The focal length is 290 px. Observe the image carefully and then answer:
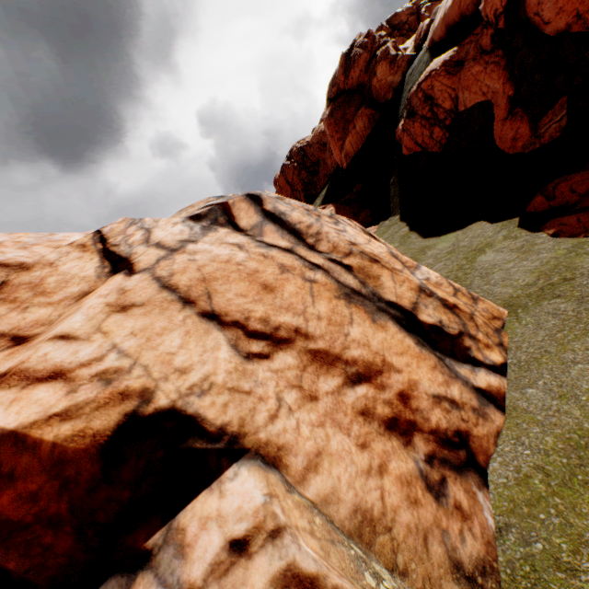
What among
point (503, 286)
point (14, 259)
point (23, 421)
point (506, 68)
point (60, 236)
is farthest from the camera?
point (506, 68)

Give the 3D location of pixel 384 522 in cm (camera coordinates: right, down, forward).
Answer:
(113, 286, 370)

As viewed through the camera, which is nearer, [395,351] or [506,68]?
[395,351]

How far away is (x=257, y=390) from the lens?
4.09 meters

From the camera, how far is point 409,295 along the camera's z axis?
23.1 ft

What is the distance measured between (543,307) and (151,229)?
31.7ft

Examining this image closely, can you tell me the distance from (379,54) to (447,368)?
32.1 m

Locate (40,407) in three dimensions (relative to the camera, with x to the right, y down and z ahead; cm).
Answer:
(-267, 119, 310)

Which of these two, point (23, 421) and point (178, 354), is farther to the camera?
point (178, 354)

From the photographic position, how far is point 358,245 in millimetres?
7816

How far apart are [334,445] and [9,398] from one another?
3.83 metres

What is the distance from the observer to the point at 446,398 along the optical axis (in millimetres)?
5547

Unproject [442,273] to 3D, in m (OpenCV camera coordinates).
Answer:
(5.83, -0.82, 11.63)

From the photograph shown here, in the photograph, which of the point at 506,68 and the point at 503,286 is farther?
the point at 506,68

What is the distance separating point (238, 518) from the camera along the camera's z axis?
2.79 m

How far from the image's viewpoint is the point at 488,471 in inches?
198

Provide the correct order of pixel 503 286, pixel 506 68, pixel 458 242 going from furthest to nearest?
1. pixel 506 68
2. pixel 458 242
3. pixel 503 286

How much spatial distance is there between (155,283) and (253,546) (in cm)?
378

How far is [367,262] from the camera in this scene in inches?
287

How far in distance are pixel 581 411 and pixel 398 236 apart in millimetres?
14179

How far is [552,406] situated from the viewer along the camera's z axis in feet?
18.0

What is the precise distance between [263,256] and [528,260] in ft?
28.1

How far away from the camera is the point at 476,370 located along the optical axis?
6.32 meters
